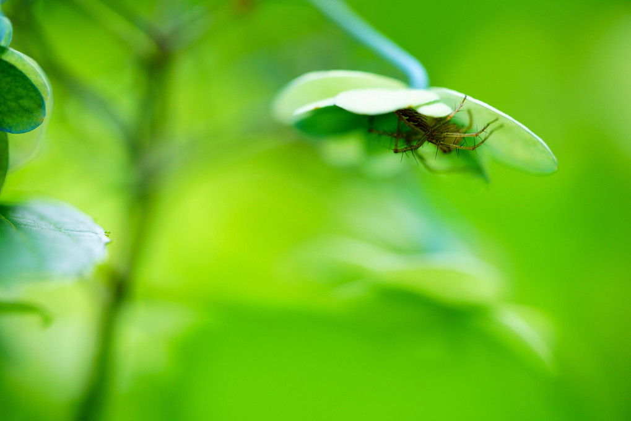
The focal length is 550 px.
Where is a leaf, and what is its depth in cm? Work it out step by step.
Pixel: (324, 90)
Edge pixels: (274, 103), (401, 82)
Apparent size = sqrt((401 - 274)^2 + (103 - 82)^2) = 129 px
True size ≈ 1.8 cm
Distance from the camera = focal length * true size / apparent size = 550 * 1.8 / 129 = 7.7 cm
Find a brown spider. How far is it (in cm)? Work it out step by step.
Pixel: (434, 132)
Edge pixels: (368, 129), (496, 129)
Apparent size = 496 - 368 = 128 px
True size ≈ 1.8 cm
Distance from the camera = focal length * true size / apparent size = 550 * 1.8 / 128 = 7.7 cm
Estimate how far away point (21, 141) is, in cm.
7.6
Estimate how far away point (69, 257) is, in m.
0.056
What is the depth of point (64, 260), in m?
0.055
